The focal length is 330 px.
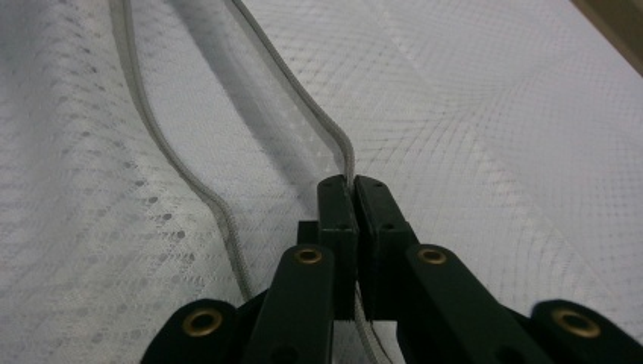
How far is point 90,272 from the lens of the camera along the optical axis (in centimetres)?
8.7

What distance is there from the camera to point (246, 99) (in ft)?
0.43

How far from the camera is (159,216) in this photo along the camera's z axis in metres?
0.10

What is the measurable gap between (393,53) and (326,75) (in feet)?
0.16

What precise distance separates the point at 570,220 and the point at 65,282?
21.4 centimetres

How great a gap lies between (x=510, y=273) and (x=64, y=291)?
6.22 inches

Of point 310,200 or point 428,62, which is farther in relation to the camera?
point 428,62

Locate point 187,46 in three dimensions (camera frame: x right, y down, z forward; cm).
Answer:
(-5.3, -5.4, 13.1)

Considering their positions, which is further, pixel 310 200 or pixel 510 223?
pixel 510 223

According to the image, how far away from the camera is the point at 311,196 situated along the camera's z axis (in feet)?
0.40

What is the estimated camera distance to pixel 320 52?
0.16m

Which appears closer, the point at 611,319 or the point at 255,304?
the point at 255,304

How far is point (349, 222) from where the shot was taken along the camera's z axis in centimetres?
7.7

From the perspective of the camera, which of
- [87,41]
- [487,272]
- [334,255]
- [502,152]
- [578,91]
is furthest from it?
[578,91]

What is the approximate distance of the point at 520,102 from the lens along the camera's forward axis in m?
0.20

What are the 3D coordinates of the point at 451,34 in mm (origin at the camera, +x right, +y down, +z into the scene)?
(82, -93, 206)

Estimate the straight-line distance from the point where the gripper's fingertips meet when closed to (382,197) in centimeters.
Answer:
2.7

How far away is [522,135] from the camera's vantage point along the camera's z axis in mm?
187

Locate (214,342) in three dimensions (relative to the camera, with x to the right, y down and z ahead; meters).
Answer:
(-0.017, 0.025, 0.052)

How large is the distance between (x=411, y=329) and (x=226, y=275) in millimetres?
47

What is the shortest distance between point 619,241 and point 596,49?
0.638 ft

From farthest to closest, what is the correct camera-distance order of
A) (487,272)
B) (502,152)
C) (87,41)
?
(502,152) → (487,272) → (87,41)

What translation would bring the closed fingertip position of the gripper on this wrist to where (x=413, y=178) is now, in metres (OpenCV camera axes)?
(0.032, -0.008, 0.032)

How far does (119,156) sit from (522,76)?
0.23 meters

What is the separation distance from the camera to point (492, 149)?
172mm

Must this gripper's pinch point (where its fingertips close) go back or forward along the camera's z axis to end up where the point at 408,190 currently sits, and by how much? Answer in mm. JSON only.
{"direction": "forward", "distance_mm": 28}

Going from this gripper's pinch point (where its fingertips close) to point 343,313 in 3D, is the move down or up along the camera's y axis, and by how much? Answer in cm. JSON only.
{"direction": "down", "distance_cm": 2.5}
